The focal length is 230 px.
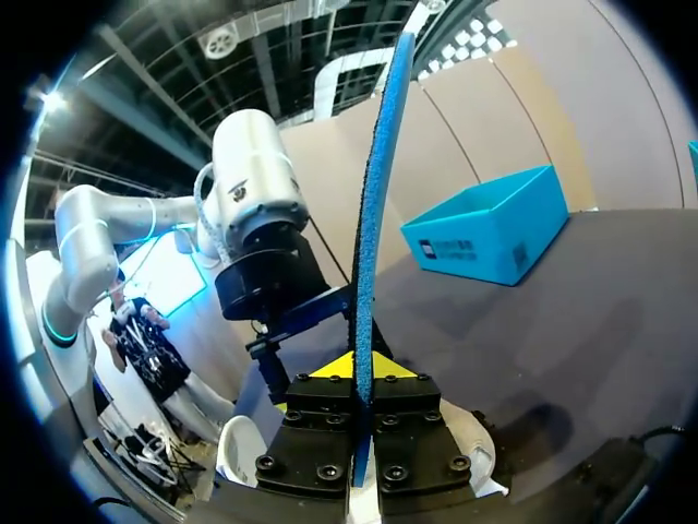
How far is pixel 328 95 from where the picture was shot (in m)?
4.482

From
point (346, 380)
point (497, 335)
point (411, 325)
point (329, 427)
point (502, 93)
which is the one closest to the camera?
point (329, 427)

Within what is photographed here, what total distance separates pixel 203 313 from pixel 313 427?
2.030m

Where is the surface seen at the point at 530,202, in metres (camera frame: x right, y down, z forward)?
(0.311, -0.124, 0.335)

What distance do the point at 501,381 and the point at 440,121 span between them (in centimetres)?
203.9

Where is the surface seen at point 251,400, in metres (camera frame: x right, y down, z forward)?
(-0.278, 0.323, 0.448)

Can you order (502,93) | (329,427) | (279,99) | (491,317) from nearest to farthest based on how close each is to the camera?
(329,427) → (491,317) → (502,93) → (279,99)

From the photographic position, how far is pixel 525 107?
4.204 feet

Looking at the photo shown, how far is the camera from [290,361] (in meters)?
0.564

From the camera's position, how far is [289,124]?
16.536 feet

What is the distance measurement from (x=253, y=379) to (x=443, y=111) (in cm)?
220.0

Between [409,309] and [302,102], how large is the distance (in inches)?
244.88

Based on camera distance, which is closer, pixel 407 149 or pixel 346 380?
pixel 346 380

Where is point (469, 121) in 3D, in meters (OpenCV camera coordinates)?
(0.906, -1.267, 1.535)

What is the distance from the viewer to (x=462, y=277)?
481 millimetres

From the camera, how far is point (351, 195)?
1.677 metres

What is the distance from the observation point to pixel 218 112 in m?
3.483

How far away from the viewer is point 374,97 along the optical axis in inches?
62.77

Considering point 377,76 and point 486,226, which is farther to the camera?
point 377,76

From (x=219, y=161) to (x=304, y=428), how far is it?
269 mm

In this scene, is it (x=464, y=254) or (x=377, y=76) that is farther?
(x=377, y=76)

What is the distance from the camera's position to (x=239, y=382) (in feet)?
5.604

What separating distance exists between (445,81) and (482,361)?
219.1 centimetres
